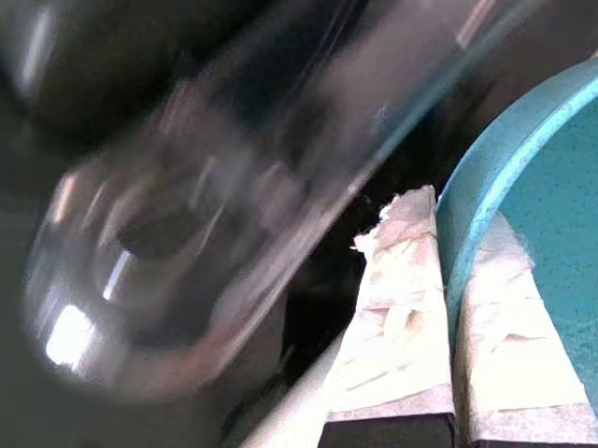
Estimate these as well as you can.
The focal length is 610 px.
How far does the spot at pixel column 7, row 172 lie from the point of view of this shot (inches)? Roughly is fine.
Around 9in.
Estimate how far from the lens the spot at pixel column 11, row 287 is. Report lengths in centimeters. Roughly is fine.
Around 21cm.
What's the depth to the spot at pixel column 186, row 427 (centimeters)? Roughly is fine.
The depth is 21cm.
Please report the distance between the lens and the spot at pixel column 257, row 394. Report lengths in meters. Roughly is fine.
The spot at pixel column 257, row 394 sits about 0.21m away.
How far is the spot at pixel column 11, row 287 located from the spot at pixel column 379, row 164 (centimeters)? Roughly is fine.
My estimate is 13cm.
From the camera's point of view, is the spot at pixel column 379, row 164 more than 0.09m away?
yes
